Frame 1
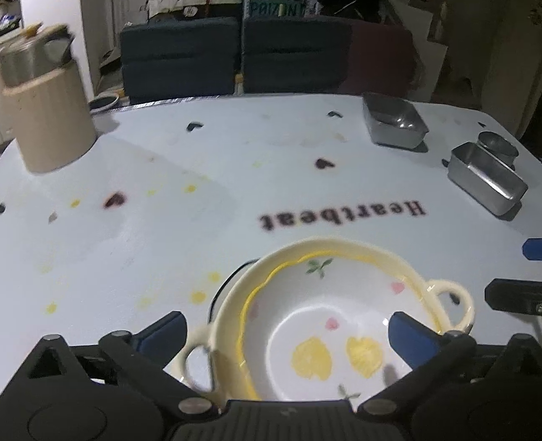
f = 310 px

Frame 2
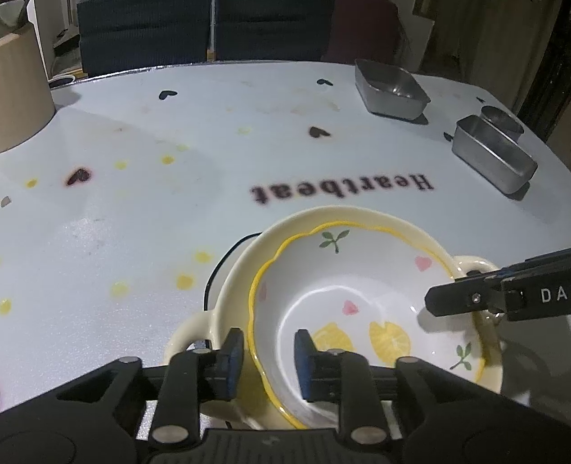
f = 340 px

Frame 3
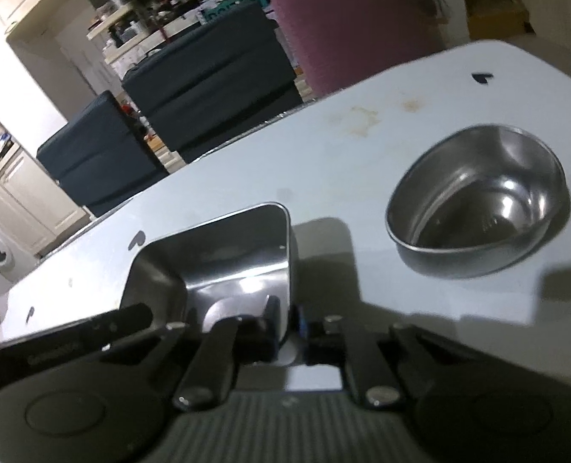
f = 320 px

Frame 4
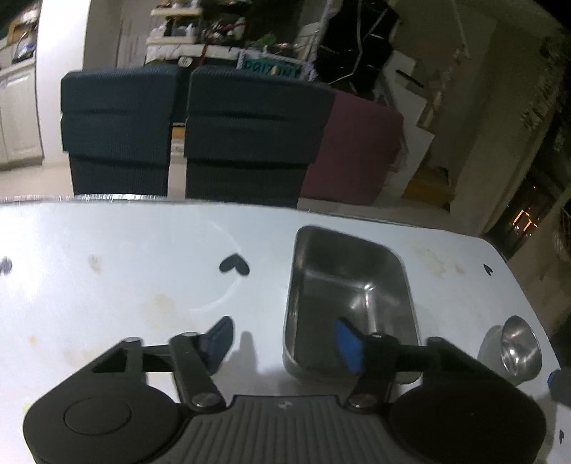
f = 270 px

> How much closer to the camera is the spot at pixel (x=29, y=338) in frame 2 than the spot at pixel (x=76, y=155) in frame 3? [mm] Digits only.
512
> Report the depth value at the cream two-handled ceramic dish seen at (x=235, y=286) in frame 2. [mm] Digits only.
180
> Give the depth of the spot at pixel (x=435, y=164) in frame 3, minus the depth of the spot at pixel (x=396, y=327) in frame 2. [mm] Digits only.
-38
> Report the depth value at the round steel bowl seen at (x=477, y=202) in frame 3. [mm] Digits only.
177
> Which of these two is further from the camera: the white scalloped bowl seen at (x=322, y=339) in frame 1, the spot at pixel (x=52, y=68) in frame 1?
spot at pixel (x=52, y=68) in frame 1
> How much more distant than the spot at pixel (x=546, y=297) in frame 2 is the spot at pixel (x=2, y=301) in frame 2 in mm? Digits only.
81
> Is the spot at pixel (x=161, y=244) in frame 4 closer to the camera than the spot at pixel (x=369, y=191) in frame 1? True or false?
True
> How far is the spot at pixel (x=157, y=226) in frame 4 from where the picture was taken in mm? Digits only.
248
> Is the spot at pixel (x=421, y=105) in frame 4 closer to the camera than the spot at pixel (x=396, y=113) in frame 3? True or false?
False
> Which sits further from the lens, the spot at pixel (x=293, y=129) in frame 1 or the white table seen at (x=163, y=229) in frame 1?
spot at pixel (x=293, y=129) in frame 1
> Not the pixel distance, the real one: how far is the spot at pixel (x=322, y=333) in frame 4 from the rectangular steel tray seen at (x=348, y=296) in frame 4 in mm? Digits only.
51
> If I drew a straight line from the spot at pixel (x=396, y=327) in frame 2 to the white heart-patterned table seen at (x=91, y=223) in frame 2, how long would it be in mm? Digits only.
272
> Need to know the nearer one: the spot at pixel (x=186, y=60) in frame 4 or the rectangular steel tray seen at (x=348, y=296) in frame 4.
rectangular steel tray seen at (x=348, y=296) in frame 4
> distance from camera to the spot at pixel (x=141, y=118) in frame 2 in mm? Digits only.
397
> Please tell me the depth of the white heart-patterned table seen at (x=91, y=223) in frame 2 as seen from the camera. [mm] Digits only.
275
